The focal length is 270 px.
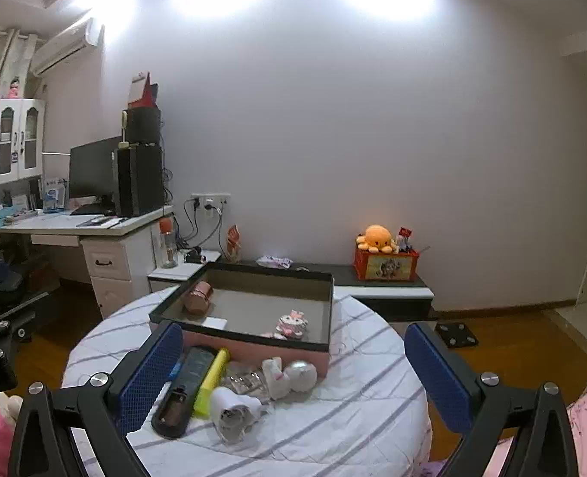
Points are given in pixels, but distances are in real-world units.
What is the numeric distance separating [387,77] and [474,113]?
603mm

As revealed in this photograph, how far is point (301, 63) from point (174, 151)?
886 mm

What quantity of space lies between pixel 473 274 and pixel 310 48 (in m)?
1.763

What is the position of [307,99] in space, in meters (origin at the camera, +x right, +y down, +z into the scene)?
(0.078, -0.749, 1.293)

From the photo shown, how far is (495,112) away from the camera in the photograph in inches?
47.54

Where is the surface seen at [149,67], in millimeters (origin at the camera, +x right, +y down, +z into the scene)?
(-912, -1098, 1246)

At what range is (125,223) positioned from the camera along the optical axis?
104.8 centimetres

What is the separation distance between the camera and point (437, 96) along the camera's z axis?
48.45 inches

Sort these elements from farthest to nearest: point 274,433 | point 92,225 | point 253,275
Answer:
point 92,225 → point 253,275 → point 274,433

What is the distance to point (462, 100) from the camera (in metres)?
1.218

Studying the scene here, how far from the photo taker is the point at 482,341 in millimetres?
1325

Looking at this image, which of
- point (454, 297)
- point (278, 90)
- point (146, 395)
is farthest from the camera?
point (454, 297)

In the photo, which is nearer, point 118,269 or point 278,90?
point 118,269

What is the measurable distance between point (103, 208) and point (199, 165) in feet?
2.185

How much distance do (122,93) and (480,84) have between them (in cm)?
232.6

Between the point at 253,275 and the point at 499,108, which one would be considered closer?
the point at 253,275

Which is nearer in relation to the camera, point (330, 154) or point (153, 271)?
point (153, 271)

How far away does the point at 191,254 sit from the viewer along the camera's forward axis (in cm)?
137.6

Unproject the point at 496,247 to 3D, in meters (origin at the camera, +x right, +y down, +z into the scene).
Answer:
(1.420, 0.050, 1.456)

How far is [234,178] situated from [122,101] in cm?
99.1

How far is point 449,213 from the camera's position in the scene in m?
1.420

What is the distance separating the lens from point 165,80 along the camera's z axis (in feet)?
4.179

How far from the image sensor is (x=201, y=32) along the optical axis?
118.2 centimetres
